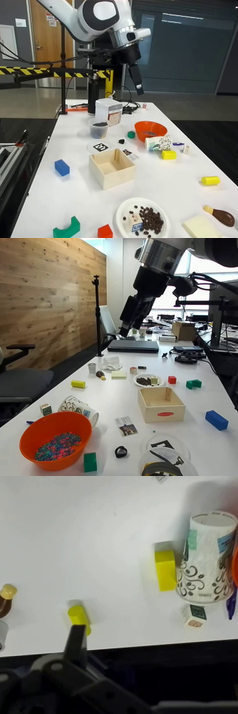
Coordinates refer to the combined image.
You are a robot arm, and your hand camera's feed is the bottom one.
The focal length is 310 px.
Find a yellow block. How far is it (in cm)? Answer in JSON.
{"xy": [165, 572], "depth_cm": 47.9}
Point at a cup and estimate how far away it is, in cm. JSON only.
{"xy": [206, 562], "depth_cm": 41.1}
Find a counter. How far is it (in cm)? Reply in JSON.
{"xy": [93, 545], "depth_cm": 48.4}
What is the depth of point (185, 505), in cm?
43.0
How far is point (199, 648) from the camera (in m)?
1.91
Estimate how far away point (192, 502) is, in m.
0.43
